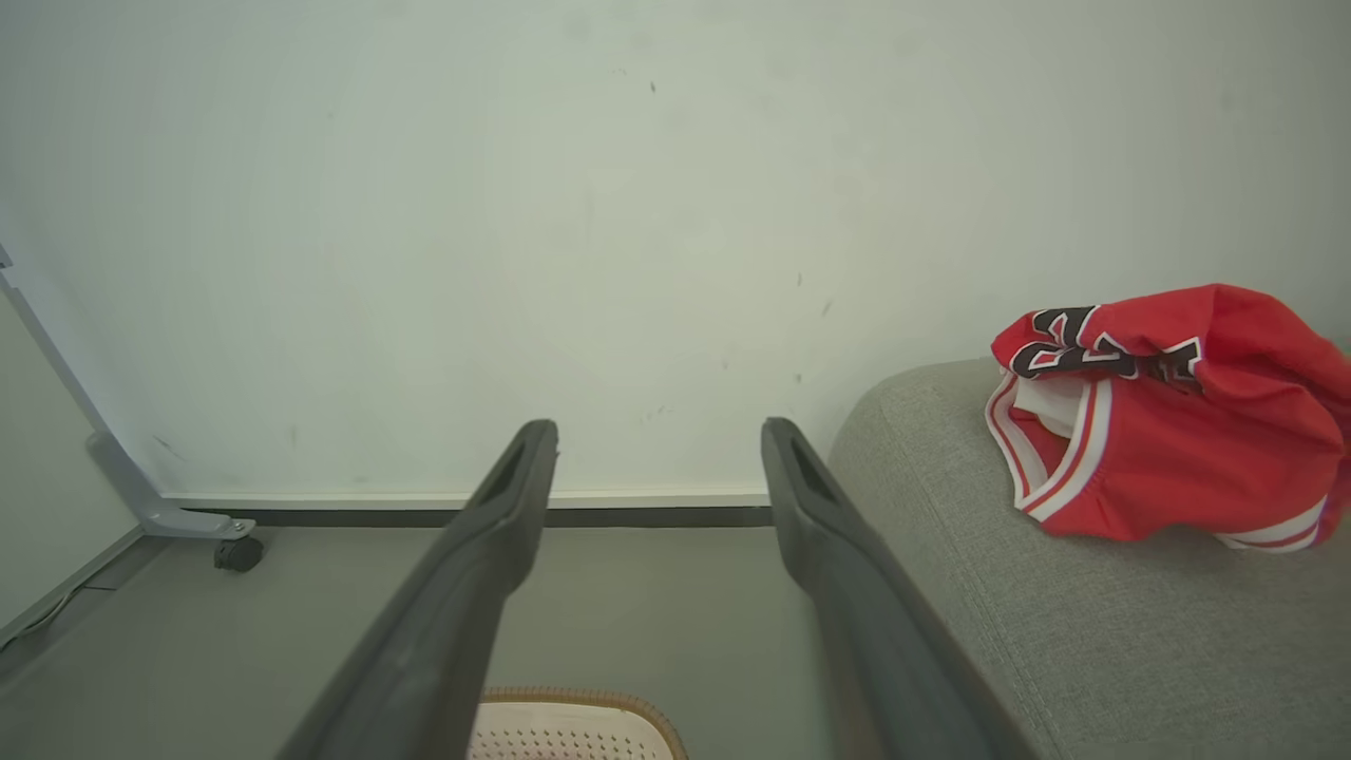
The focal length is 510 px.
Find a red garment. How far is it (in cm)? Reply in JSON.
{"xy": [1188, 383], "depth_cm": 23.8}
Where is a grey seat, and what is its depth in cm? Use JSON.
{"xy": [1161, 645], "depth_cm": 22.5}
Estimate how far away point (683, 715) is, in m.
0.555
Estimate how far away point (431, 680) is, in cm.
6.1
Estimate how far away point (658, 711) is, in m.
0.420
